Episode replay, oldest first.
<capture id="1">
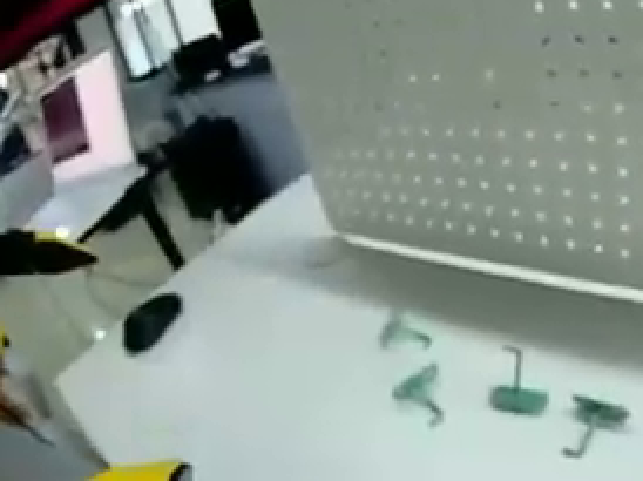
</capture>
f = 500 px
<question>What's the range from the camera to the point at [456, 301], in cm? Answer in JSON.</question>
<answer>{"estimate_cm": 45.8}</answer>
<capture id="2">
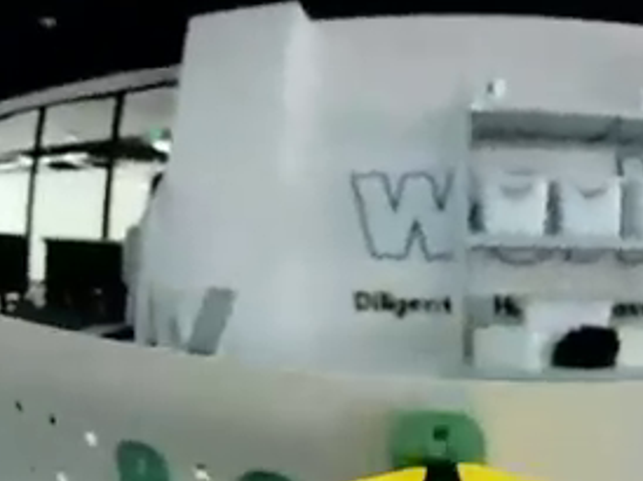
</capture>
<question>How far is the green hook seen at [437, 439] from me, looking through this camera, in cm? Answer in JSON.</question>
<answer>{"estimate_cm": 12.4}</answer>
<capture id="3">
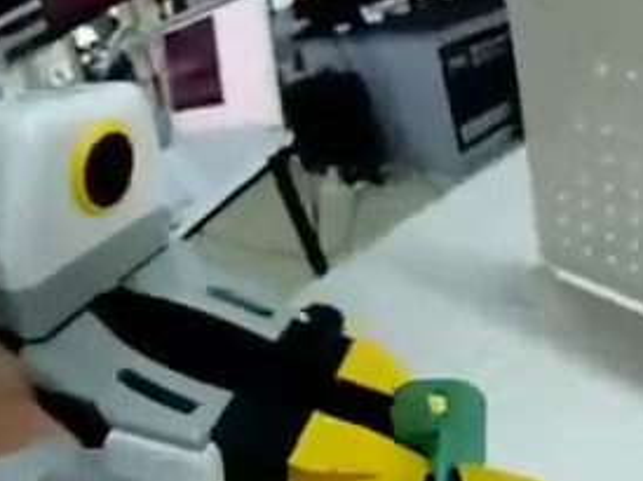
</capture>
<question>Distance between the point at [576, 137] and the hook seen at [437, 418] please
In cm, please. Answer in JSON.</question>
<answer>{"estimate_cm": 32.8}</answer>
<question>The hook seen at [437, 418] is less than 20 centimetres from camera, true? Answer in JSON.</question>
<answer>{"estimate": true}</answer>
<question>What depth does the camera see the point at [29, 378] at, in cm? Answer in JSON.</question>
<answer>{"estimate_cm": 12.8}</answer>
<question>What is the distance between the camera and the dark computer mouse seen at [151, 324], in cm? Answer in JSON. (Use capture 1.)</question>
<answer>{"estimate_cm": 59.4}</answer>
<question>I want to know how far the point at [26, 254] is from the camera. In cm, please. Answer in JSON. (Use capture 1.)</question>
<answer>{"estimate_cm": 29.8}</answer>
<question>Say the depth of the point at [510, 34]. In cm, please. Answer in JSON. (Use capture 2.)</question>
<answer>{"estimate_cm": 245.7}</answer>
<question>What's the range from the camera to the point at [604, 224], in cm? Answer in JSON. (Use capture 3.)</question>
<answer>{"estimate_cm": 38.4}</answer>
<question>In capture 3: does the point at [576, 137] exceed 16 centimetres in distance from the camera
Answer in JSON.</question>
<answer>{"estimate": true}</answer>
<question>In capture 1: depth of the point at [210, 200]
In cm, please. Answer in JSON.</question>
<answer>{"estimate_cm": 287.9}</answer>
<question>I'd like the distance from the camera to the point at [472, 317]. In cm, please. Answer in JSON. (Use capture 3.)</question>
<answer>{"estimate_cm": 47.0}</answer>
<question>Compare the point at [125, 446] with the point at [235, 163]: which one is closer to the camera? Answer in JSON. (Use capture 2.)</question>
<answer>{"estimate": "point at [125, 446]"}</answer>
